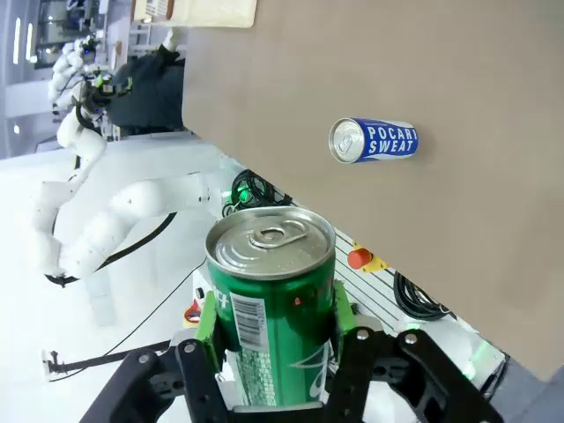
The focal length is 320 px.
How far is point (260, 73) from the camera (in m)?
0.66
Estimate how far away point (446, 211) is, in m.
0.40
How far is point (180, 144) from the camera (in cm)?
191.2
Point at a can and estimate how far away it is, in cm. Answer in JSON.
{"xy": [270, 255], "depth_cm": 11.3}
